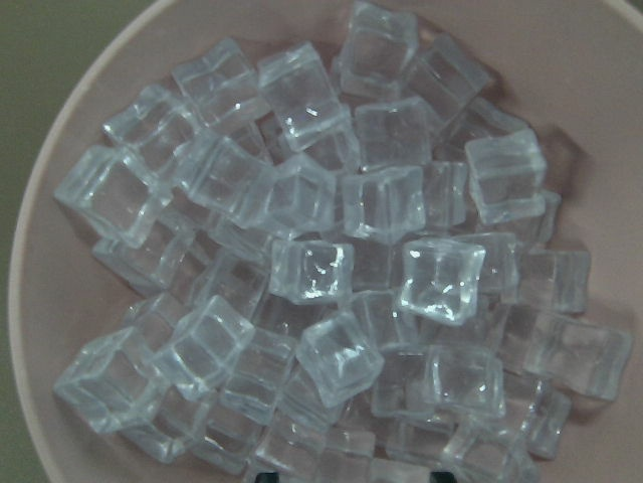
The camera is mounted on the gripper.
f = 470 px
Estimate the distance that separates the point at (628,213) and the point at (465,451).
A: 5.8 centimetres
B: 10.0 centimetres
B
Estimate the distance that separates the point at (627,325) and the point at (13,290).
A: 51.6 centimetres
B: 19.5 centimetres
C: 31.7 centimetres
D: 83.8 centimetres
B
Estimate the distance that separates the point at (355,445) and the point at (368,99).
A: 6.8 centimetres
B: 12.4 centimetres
B
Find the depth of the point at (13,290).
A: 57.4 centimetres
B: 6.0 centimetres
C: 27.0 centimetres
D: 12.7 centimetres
D
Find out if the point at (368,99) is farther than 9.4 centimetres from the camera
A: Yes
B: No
A
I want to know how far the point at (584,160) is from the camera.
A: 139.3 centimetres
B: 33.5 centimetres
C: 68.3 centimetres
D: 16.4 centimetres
D
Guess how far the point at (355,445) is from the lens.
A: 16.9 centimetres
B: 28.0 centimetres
A
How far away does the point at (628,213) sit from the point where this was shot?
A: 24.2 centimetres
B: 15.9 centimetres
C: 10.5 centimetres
B
